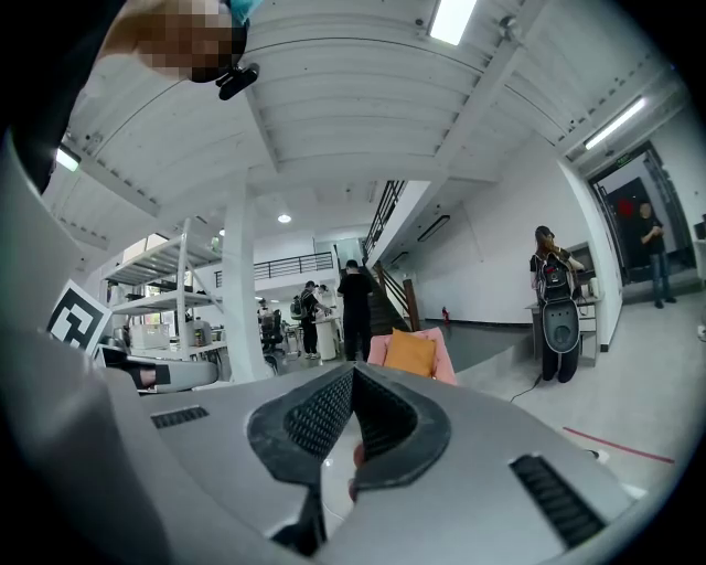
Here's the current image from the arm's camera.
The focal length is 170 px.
Q1. Depth comparison between the surface at 273,260 and the surface at 456,304: which is farther?
A1. The more distant is the surface at 273,260.

Q2. Depth comparison between the surface at 297,266 and the surface at 423,238: which is farther?
A2. The more distant is the surface at 297,266.

Q3. Depth comparison between the surface at 448,142 and the surface at 267,210: which is farther?
A3. The more distant is the surface at 267,210.

Q4. Estimate how far the surface at 477,275 lies from the surface at 267,210 in the physical scene.
A4. Estimated: 7.45 m.

Q5. Distance, the surface at 273,260 to the surface at 297,266?
A5. I get 1.22 m.

Q6. Where along the depth axis is the surface at 477,275, counting from the camera?
A6. About 2.87 m from the camera.

